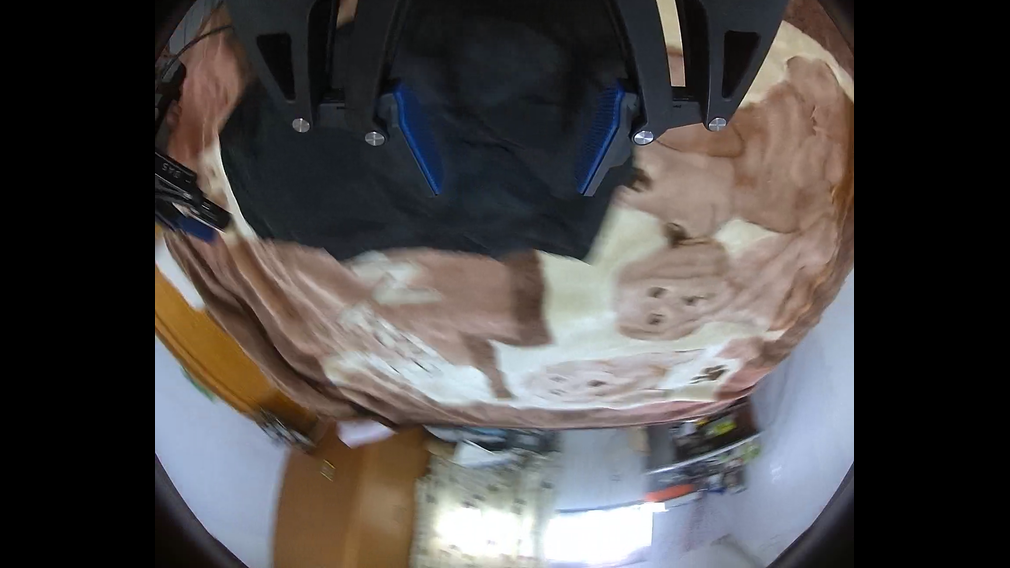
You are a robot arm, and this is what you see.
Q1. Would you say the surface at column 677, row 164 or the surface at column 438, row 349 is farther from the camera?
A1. The surface at column 438, row 349, I'd say.

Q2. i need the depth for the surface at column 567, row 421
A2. Approximately 33.1 inches.

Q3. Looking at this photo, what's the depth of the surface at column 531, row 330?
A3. 18.4 inches, roughly.

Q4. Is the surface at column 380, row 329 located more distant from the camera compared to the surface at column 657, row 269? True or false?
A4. True

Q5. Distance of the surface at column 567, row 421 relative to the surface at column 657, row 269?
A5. They're about 29.5 inches apart.

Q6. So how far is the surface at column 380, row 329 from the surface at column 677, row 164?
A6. About 24.2 inches.

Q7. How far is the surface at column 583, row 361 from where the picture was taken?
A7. Looks like 21.7 inches.

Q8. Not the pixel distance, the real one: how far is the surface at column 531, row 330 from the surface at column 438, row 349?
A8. ~9.1 inches

